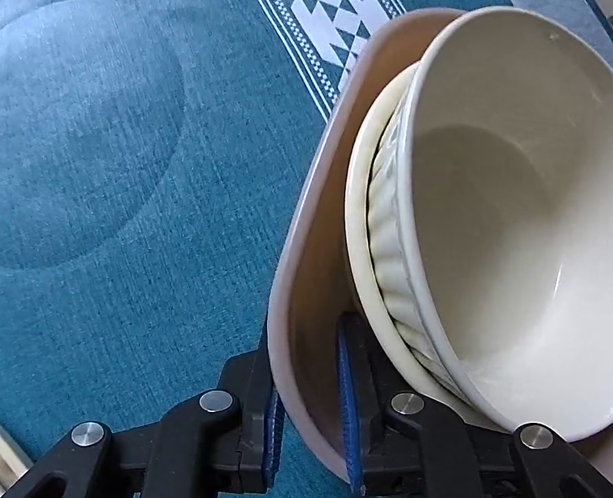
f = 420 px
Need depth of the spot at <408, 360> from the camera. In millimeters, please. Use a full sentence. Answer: The distance between the lens and the spot at <408, 360> is 87 millimeters.
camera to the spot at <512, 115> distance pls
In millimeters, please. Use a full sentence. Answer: The range from the camera to the spot at <512, 115> is 126 millimeters.
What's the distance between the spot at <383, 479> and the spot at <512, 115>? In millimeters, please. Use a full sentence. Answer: The spot at <383, 479> and the spot at <512, 115> sit about 119 millimeters from each other.
